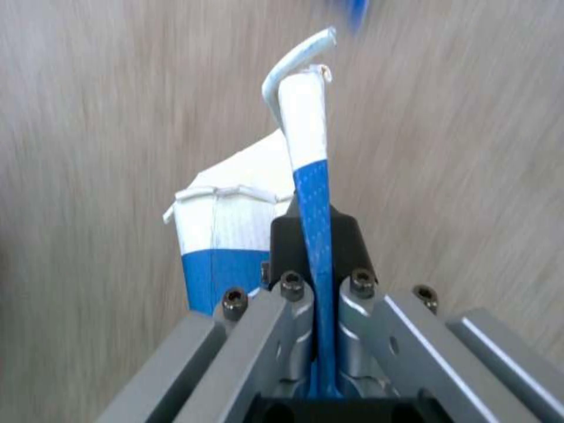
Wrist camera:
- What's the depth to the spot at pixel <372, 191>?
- It's roughly 0.201 m from the lens.
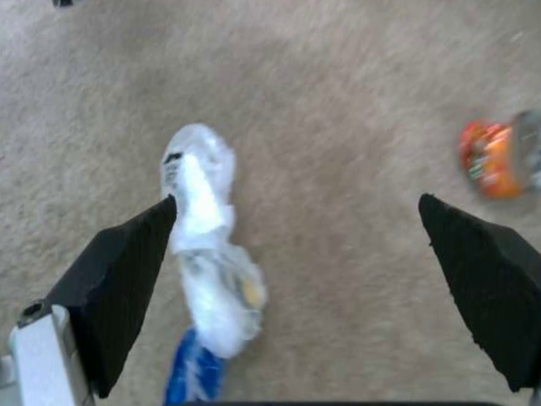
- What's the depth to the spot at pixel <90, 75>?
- It's roughly 0.350 m from the lens.
